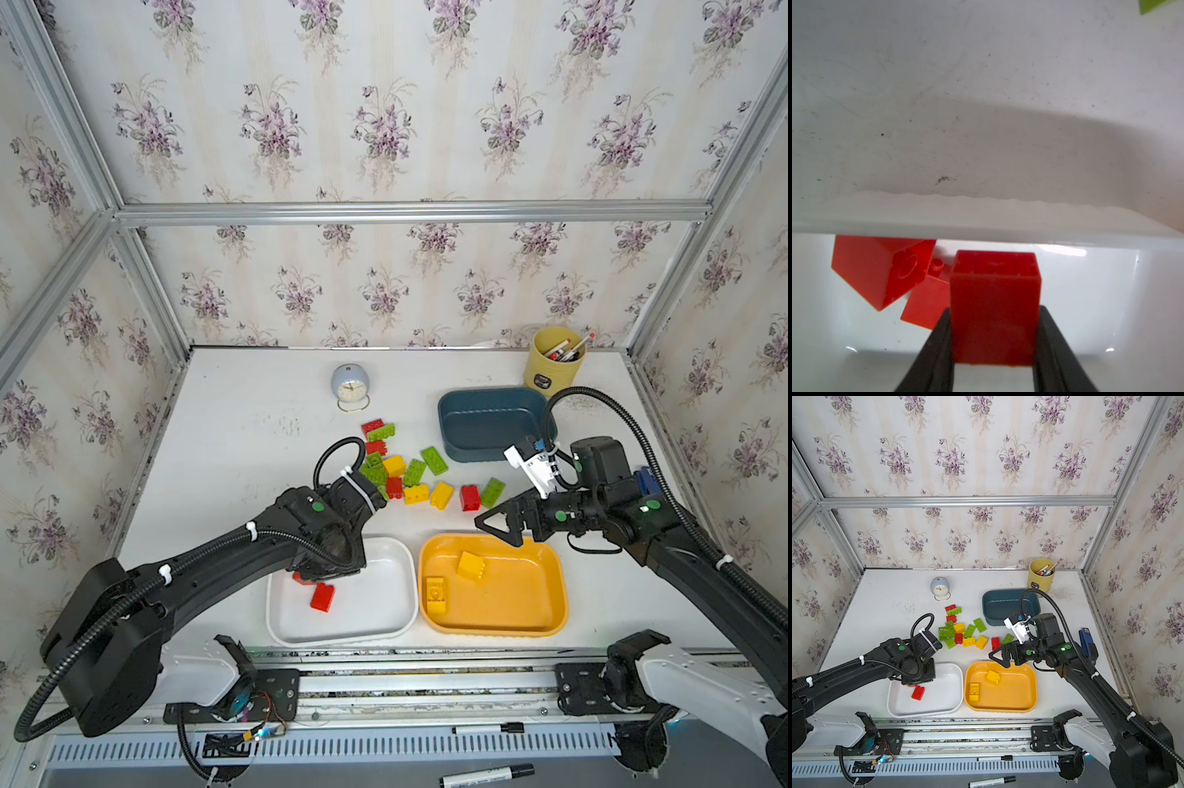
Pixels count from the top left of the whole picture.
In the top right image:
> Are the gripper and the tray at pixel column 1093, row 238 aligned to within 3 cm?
no
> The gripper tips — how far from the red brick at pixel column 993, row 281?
roughly 2.8 cm
